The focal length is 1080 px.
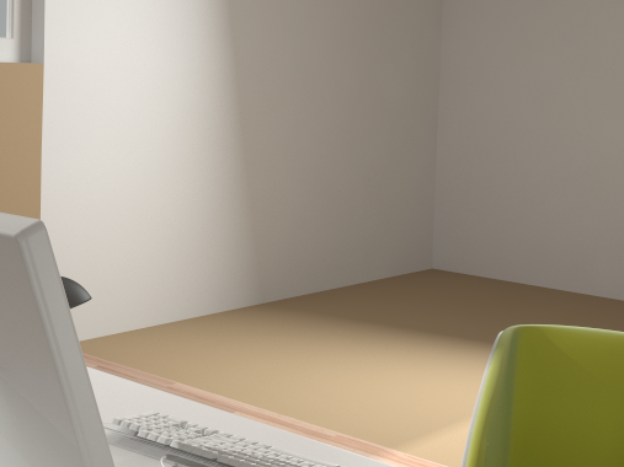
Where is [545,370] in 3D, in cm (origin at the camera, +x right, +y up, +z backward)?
(44, -26, -217)

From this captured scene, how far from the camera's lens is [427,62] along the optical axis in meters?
7.16

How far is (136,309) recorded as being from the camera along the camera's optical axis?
5.38 meters

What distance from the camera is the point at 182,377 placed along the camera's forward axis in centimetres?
460

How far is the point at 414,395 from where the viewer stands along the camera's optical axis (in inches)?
179

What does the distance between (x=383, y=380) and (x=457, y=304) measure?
1730mm

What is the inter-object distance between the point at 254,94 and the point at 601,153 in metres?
2.20

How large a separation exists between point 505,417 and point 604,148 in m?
4.83

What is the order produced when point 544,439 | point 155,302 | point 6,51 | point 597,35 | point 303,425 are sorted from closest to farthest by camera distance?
point 544,439 < point 303,425 < point 6,51 < point 155,302 < point 597,35

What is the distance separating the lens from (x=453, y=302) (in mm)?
6391

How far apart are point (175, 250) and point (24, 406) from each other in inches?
170

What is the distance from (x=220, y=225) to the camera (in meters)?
5.79

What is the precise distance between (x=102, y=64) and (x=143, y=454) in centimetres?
358

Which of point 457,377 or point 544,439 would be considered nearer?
point 544,439

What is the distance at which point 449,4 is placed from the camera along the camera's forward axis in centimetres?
719

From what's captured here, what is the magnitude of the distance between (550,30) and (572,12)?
0.17 metres

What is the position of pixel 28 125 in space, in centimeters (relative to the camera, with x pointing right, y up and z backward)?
(-126, 48, -472)

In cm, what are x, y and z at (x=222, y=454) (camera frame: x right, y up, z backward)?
(-14, -33, -165)

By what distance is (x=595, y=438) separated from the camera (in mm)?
2130

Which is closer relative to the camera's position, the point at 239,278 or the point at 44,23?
the point at 44,23

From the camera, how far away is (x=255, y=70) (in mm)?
5847

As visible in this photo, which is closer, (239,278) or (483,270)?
(239,278)

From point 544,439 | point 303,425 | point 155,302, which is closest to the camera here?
point 544,439
